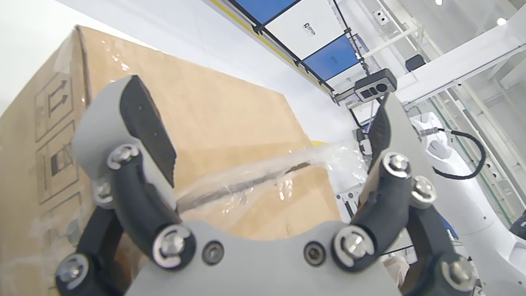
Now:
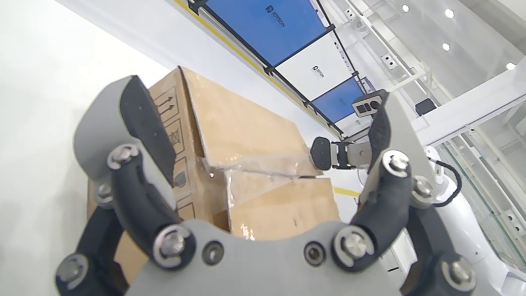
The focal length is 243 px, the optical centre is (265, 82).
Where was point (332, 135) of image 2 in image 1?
[323, 93]
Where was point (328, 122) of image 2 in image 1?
[319, 81]
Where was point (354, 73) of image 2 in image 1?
[347, 29]
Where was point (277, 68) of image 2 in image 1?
[267, 26]
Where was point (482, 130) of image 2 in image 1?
[468, 84]
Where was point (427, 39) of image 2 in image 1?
out of view
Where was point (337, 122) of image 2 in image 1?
[328, 80]
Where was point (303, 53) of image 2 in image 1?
[293, 10]
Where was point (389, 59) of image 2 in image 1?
[381, 15]
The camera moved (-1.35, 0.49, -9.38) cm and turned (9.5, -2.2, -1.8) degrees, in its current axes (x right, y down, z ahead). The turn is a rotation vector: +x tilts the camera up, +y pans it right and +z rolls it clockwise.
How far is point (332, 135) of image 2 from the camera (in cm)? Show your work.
Match in image 1: (323, 93)
Lens distortion: small
With the camera's turn undone = (323, 93) rotated by (-9.5, 2.2, 1.8) degrees = (333, 136)
Parallax in x = 333 - 332 = 1 px, too small to triangulate
Depth: about 502.4 cm
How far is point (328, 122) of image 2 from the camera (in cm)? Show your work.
Match in image 1: (319, 81)
Lens distortion: small
With the camera's turn undone = (319, 81) rotated by (-9.5, 2.2, 1.8) degrees = (329, 124)
Parallax in y = 124 - 122 = 2 px, too small to triangulate
Depth: about 505.8 cm
